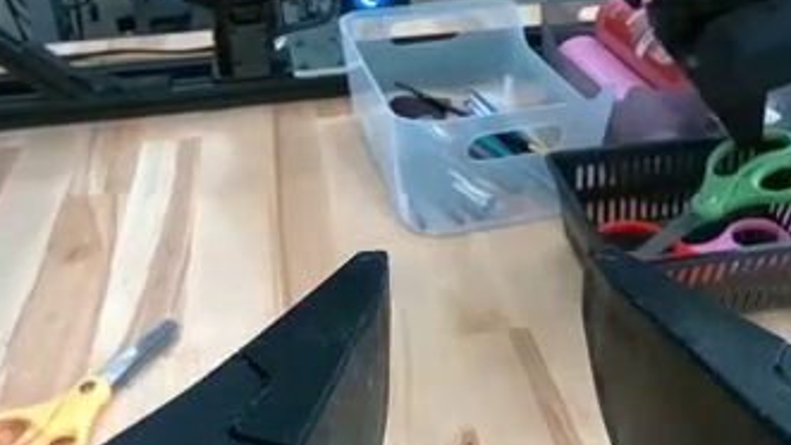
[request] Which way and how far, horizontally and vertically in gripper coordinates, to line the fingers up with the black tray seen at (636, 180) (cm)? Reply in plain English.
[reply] You'd move 11.2 cm right and 12.1 cm down.
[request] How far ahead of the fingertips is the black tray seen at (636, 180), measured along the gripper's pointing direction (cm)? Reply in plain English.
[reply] Around 33.9 cm forward.
